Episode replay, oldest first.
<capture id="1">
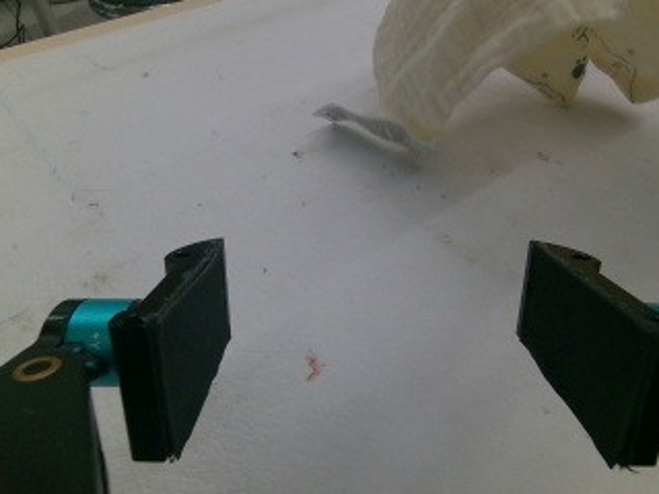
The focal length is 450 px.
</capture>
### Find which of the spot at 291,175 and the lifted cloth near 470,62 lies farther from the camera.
the spot at 291,175

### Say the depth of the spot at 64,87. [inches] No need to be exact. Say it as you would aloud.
thirteen inches

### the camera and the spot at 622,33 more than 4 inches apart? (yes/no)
yes

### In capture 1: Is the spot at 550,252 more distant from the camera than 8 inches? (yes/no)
no

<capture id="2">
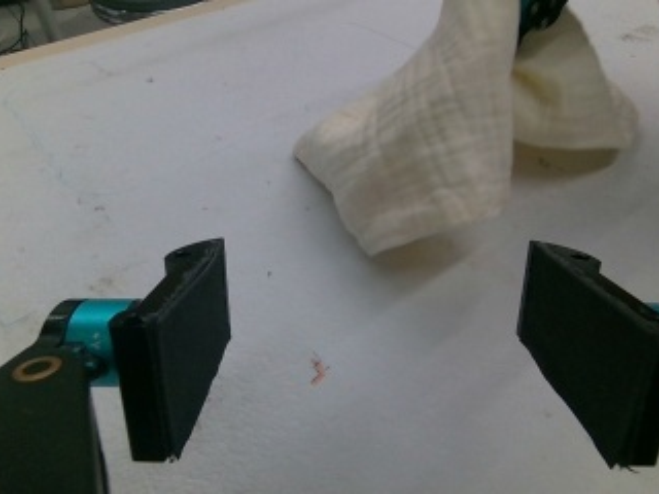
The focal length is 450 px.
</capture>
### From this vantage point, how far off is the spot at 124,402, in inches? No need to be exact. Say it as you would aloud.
three inches

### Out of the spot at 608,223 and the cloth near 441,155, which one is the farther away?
the spot at 608,223

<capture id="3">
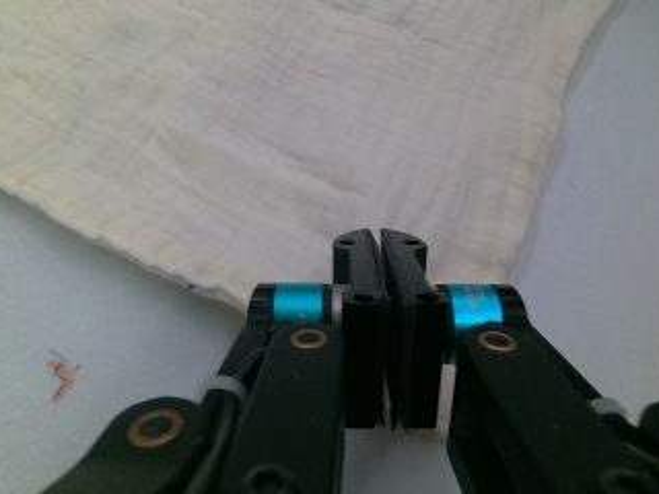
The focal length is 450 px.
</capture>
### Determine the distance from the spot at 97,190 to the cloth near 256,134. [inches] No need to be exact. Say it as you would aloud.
two inches

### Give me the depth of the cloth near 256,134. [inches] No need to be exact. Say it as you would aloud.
six inches

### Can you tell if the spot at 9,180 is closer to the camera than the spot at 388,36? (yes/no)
yes

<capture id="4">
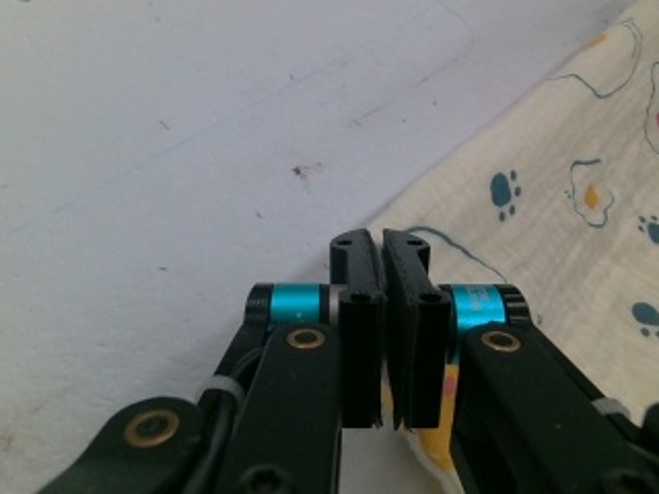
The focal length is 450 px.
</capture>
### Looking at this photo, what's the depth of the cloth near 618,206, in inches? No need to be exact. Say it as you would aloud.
eight inches

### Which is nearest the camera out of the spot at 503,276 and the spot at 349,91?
the spot at 503,276

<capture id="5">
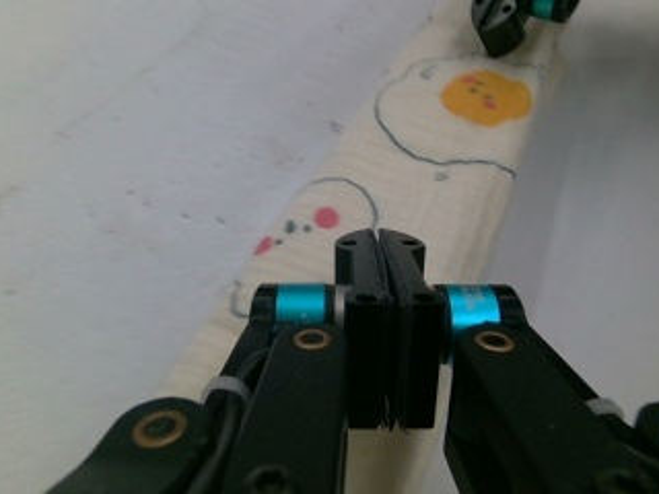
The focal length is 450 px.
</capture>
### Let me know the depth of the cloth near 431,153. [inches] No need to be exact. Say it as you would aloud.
seven inches

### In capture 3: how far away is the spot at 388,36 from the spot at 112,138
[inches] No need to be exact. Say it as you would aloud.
five inches

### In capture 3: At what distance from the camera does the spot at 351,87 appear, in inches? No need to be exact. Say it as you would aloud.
seven inches

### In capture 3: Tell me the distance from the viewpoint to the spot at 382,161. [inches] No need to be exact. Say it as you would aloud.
six inches

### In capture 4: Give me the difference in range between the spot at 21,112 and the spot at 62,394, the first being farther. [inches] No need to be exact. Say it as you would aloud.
two inches

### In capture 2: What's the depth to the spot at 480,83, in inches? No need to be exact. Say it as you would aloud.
seven inches

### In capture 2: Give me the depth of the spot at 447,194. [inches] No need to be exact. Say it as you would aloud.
seven inches

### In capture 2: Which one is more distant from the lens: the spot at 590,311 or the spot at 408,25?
the spot at 408,25

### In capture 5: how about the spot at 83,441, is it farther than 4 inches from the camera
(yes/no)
yes

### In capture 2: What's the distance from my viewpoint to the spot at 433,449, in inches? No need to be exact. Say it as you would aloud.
six inches

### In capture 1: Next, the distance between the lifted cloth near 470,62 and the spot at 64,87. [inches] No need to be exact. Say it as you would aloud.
eleven inches

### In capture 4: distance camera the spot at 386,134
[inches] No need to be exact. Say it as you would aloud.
eight inches

